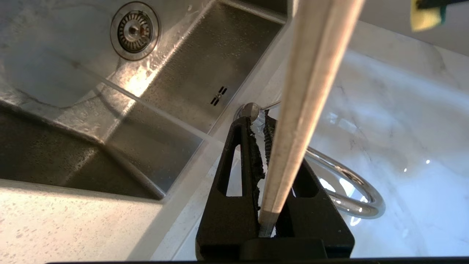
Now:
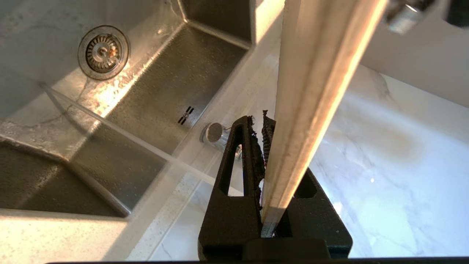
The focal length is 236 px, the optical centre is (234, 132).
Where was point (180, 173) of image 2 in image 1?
[213, 156]
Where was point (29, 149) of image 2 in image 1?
[67, 130]
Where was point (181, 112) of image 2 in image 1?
[213, 92]
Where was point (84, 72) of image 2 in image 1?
[116, 52]
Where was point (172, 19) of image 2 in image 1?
out of view
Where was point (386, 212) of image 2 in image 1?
[441, 201]
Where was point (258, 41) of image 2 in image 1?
[294, 14]
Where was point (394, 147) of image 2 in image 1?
[452, 129]
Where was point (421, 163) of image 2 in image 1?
out of view
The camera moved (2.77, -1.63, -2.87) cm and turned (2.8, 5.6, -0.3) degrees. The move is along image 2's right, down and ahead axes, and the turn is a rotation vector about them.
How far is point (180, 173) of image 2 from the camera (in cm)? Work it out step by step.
Same point in image 1: (213, 156)
Lens distortion: small
Without the rotation = (213, 156) rotated by (-2.8, -5.6, 0.3) degrees = (189, 168)
Disparity in x = 189 - 180 = 9 px, too small to triangulate
Depth by eye ≈ 56.5 cm
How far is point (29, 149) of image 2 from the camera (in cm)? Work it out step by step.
Same point in image 1: (67, 130)
Lens distortion: small
Without the rotation = (67, 130) rotated by (-2.8, -5.6, 0.3) degrees = (30, 141)
Disparity in y = 141 - 149 = -8 px, too small to triangulate
Depth by eye ≈ 44.0 cm
